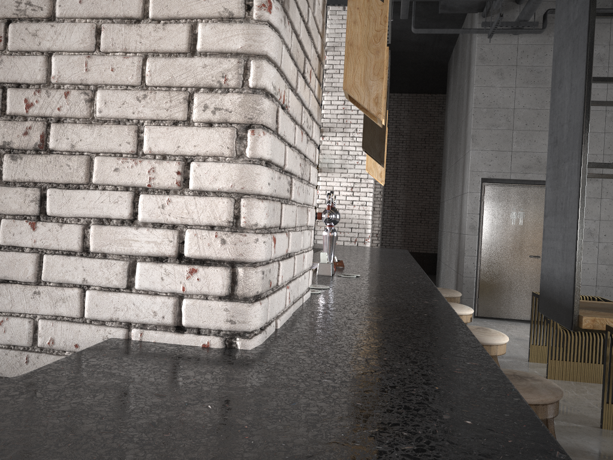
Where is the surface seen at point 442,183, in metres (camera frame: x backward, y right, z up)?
(-11.72, 2.99, 0.78)

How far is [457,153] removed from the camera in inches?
366

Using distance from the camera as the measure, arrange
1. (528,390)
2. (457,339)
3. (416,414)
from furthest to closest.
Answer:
(528,390)
(457,339)
(416,414)

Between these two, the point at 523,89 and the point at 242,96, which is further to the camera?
the point at 523,89

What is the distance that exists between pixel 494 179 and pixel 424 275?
5624 millimetres

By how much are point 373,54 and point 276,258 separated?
78 cm

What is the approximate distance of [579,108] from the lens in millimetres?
3967

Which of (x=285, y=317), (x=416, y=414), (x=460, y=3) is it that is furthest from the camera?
(x=460, y=3)

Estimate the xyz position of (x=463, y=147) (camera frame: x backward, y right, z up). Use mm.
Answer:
(-8581, 2540, 1155)

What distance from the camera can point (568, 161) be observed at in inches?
163

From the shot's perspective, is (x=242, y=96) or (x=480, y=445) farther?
(x=242, y=96)

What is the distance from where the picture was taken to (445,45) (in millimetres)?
10733

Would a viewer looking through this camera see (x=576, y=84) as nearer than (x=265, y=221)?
No

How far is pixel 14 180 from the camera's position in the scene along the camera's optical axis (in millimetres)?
1117

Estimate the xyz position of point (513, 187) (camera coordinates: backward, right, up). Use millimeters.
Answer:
(-7861, 3072, 473)

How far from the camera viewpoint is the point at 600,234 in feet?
24.8

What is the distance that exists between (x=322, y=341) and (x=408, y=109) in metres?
14.3

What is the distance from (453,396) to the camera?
2.72 ft

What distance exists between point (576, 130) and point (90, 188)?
3.87 meters

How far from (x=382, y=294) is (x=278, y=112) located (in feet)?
3.35

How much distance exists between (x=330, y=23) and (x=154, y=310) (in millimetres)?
7766

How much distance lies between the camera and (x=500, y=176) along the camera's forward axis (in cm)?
776

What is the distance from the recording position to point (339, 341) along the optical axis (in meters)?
1.16
